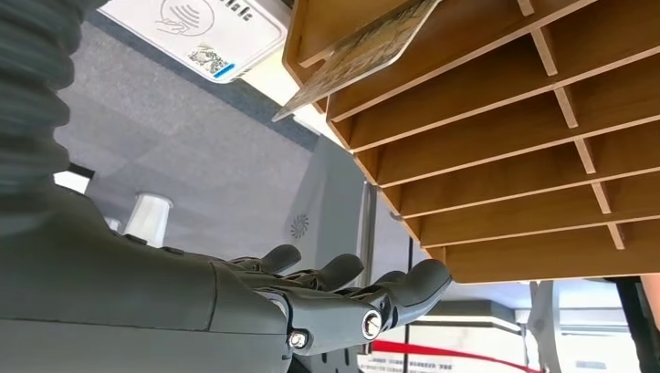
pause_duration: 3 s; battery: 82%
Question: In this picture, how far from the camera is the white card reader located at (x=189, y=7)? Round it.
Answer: Approximately 0.21 m.

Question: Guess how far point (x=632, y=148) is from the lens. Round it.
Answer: 0.16 m, roughly.

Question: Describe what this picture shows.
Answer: A dark robotic hand reaches out beside a wooden rack divided into compartments, with a white sign or device at the top and a grey floor behind.

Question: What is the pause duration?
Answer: 3 s

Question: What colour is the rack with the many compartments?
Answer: Brown

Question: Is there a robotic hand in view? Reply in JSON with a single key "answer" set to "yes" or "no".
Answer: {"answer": "yes"}

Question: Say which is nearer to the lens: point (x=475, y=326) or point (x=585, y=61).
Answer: Point (x=585, y=61) is closer to the camera.

